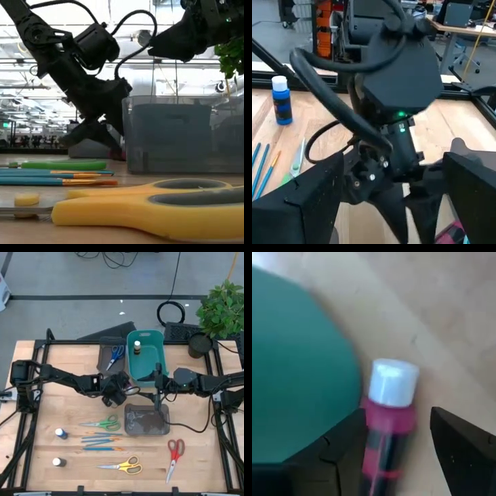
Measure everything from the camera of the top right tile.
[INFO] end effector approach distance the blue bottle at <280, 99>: 0.32m
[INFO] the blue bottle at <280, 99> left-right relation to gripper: Left
